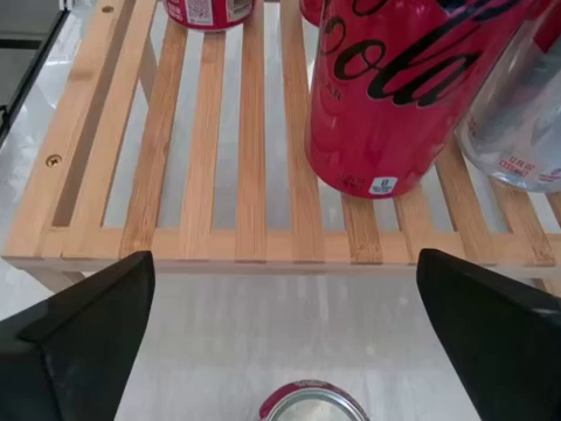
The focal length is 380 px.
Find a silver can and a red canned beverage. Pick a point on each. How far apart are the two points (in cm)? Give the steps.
Silver can: pixel (309, 399), depth: about 18.8 cm
Red canned beverage: pixel (198, 18), depth: about 24.4 cm
Gap across the image: about 22.7 cm
Depth gap = 24.4 - 18.8 = 5.6 cm
Distance = sqrt(gap across the image^2 + depth gap^2) = sqrt(22.7^2 + 5.6^2) = 23.4 cm
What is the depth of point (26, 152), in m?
0.416
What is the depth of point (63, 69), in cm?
48.8
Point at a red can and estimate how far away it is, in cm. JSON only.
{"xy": [408, 50], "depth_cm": 11.5}
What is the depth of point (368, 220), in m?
0.186
